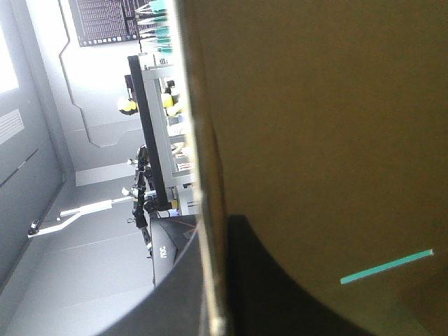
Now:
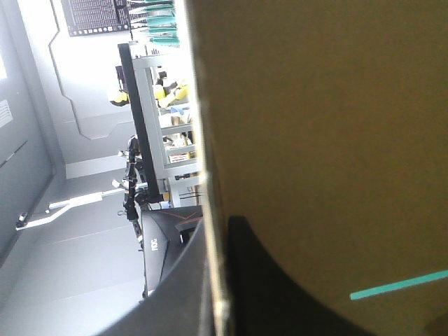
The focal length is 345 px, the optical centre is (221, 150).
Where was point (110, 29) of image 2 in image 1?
[119, 39]
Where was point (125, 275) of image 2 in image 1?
[134, 282]
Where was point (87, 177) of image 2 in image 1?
[97, 184]
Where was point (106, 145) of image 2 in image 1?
[115, 152]
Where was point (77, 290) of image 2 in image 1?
[87, 297]
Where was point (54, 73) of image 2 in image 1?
[64, 83]
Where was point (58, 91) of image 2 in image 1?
[68, 100]
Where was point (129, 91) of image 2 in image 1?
[138, 101]
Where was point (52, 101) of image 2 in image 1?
[63, 110]
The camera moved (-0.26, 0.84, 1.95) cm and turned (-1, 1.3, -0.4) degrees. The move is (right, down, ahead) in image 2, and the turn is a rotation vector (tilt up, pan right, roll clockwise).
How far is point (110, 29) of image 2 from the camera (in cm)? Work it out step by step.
Same point in image 1: (119, 39)
Lens distortion: small
Without the rotation = (119, 39) rotated by (1, -1.3, 0.4) degrees = (111, 31)
Parallax in y = 31 − 29 = 2 px, too small to triangulate
Depth by eye ≈ 382.4 cm
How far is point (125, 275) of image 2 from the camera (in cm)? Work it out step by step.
Same point in image 1: (134, 282)
Lens distortion: small
Without the rotation = (134, 282) rotated by (1, -1.3, 0.4) degrees = (125, 275)
Parallax in x = 125 − 125 = 0 px, too small to triangulate
Depth by eye ≈ 263.8 cm
